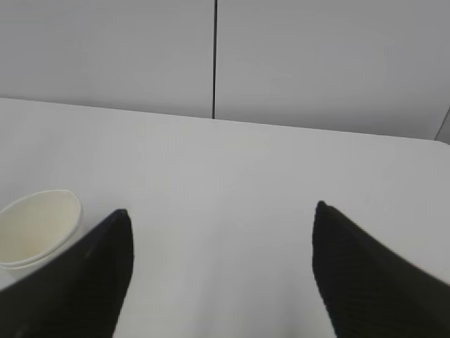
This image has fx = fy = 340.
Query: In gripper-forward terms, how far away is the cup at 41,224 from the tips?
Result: 17.2 cm
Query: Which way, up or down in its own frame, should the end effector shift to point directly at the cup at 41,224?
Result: down
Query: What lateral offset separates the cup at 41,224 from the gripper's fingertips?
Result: 16.6 cm to the left
